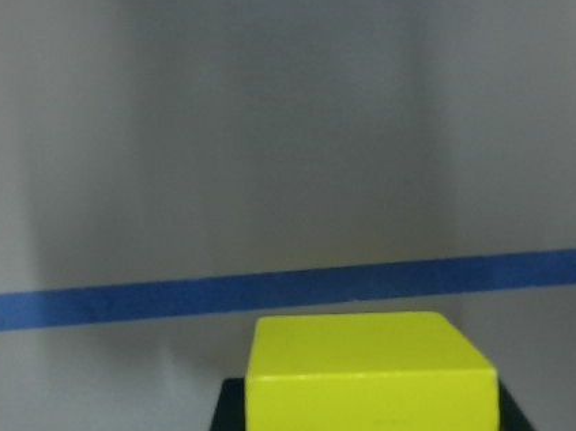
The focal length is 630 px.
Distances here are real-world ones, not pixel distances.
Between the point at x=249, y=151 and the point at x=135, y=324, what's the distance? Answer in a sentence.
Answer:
The segment joining the point at x=249, y=151 and the point at x=135, y=324 has a length of 5.5 centimetres.
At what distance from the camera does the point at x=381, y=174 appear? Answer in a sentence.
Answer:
The point at x=381, y=174 lies at roughly 17.0 centimetres from the camera.
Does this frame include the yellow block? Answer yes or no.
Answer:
Yes.
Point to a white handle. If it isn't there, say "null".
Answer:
null
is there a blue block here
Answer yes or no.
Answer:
No.
